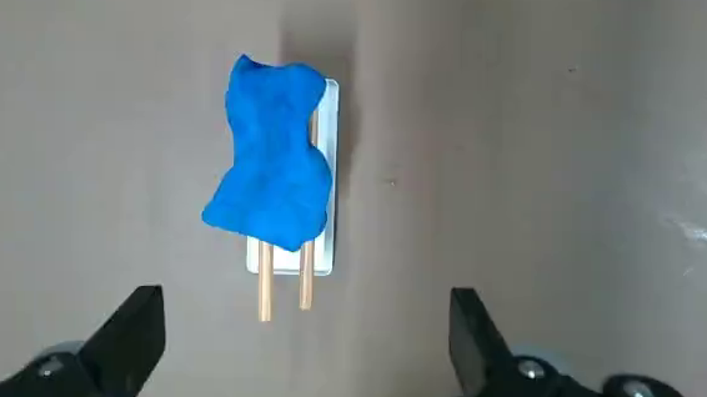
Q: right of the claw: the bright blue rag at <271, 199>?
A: No.
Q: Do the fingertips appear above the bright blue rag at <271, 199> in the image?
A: No.
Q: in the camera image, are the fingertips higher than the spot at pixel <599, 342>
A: Yes.
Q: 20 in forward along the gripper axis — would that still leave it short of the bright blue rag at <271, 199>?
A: No.
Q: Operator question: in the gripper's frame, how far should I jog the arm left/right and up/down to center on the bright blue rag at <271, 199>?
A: Left 2.0 in, then down 1.4 in.
